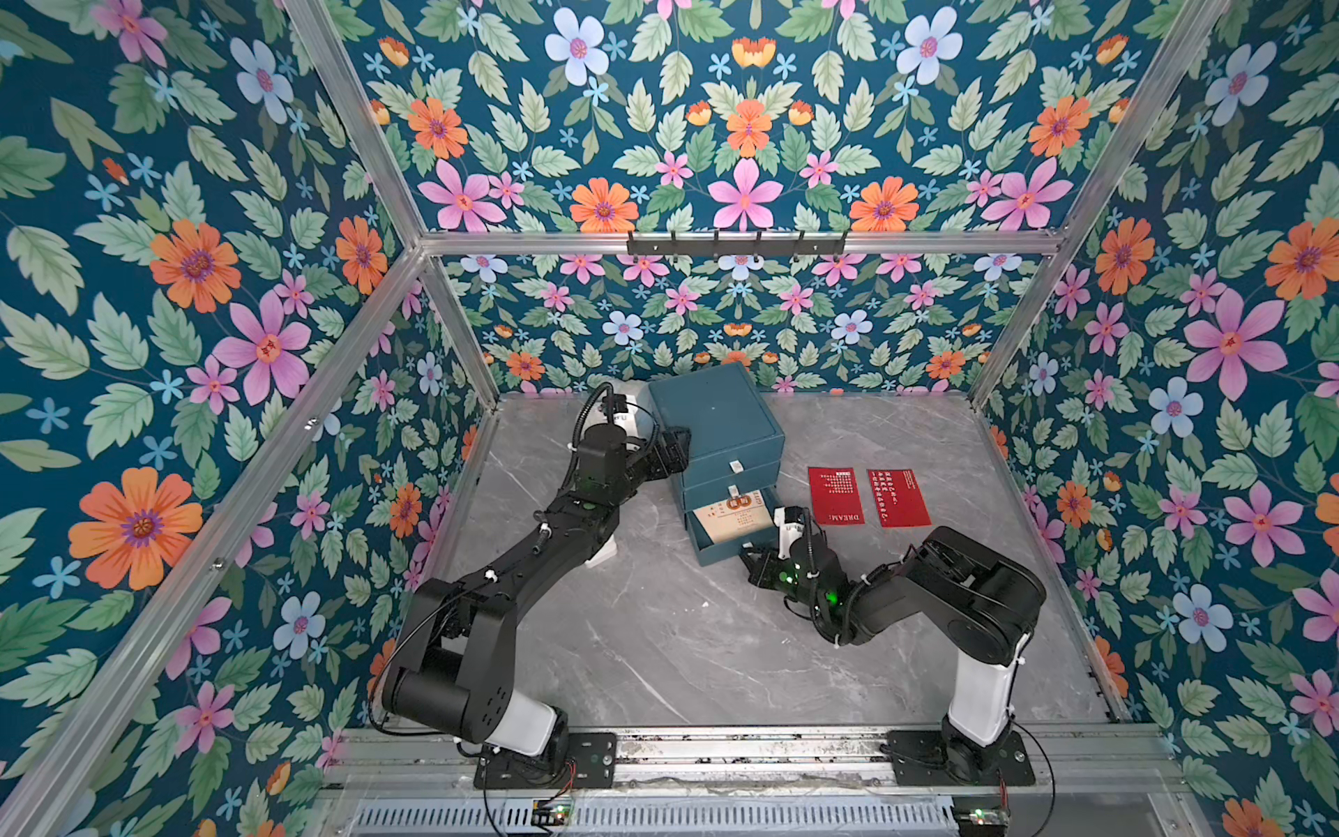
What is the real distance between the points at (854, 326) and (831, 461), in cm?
30.0
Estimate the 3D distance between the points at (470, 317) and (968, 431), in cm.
112.6
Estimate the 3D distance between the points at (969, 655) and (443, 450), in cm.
101.6
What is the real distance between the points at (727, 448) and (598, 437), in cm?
24.1
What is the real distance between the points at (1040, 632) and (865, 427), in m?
0.510
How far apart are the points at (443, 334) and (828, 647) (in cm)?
97.2
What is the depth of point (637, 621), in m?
0.890
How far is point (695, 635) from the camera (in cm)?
87.3
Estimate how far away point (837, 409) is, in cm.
121.0
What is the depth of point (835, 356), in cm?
118.0
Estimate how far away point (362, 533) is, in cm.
83.6
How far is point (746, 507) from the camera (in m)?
1.018
